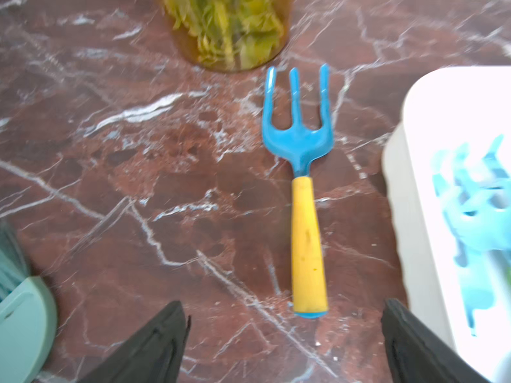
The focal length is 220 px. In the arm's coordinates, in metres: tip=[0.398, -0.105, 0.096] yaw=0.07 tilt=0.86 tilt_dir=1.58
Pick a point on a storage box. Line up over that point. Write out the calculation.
Storage box: at (420, 182)
Where the gripper would land: (276, 298)
Error right in the picture ~ 0.085 m
Error up in the picture ~ 0.063 m
Picture right, in the arm's axes = (cos(yaw), sin(yaw)) = (cos(0.07), sin(0.07)) = (0.998, 0.070)
Picture up, in the arm's axes = (-sin(yaw), cos(yaw)) = (-0.070, 0.998)
Move = error right * picture right + error up * picture up = 0.085 * (0.998, 0.070) + 0.063 * (-0.070, 0.998) = (0.080, 0.069) m
New position = tip + move = (0.398, -0.105) + (0.080, 0.069) = (0.478, -0.036) m
Distance to move = sqrt(0.080**2 + 0.069**2) = 0.106 m
Lined up before moving (within 0.02 m)? 0.106 >= 0.02, so no
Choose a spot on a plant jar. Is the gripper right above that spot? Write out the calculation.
Plant jar: at (229, 31)
Where the gripper would land: (276, 298)
Error right in the picture ~ -0.051 m
Error up in the picture ~ 0.233 m
Picture right, in the arm's axes = (cos(yaw), sin(yaw)) = (cos(0.07), sin(0.07)) = (0.998, 0.070)
Picture up, in the arm's axes = (-sin(yaw), cos(yaw)) = (-0.070, 0.998)
Move = error right * picture right + error up * picture up = -0.051 * (0.998, 0.070) + 0.233 * (-0.070, 0.998) = (-0.067, 0.229) m
New position = tip + move = (0.398, -0.105) + (-0.067, 0.229) = (0.331, 0.124) m
Distance to move = sqrt((-0.067)**2 + 0.229**2) = 0.239 m
Lined up (within 0.02 m)? 0.239 >= 0.02, so no
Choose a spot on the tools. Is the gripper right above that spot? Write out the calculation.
Tools: at (498, 213)
Where the gripper would land: (276, 298)
Error right in the picture ~ 0.192 m
Error up in the picture ~ 0.062 m
Picture right, in the arm's axes = (cos(yaw), sin(yaw)) = (cos(0.07), sin(0.07)) = (0.998, 0.070)
Picture up, in the arm's axes = (-sin(yaw), cos(yaw)) = (-0.070, 0.998)
Move = error right * picture right + error up * picture up = 0.192 * (0.998, 0.070) + 0.062 * (-0.070, 0.998) = (0.187, 0.075) m
New position = tip + move = (0.398, -0.105) + (0.187, 0.075) = (0.585, -0.030) m
Distance to move = sqrt(0.187**2 + 0.075**2) = 0.201 m
Lined up (within 0.02 m)? 0.201 >= 0.02, so no
